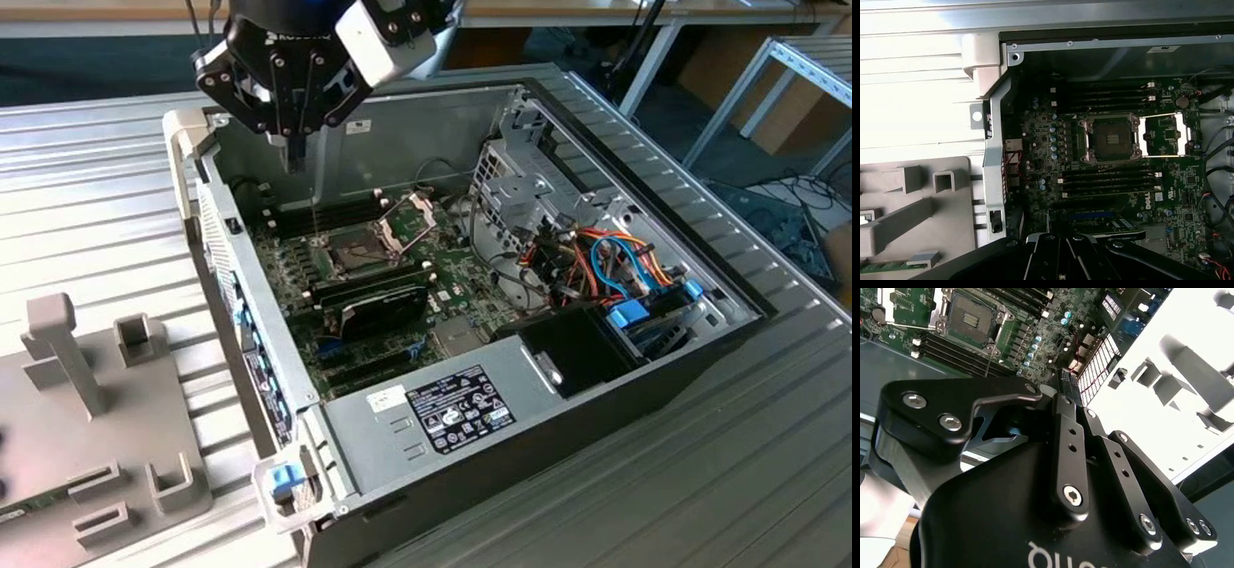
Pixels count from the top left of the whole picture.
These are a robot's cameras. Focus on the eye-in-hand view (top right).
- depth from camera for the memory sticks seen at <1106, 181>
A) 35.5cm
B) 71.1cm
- A)
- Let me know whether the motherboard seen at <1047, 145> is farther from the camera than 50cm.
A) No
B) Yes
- A)
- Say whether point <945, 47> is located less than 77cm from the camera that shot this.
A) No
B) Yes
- B)
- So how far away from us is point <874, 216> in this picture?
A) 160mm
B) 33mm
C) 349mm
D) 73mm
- C)
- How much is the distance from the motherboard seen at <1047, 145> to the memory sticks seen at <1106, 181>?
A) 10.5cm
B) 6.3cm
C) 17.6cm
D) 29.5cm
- A)
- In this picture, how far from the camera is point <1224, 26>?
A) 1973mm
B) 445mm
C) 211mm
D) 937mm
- C)
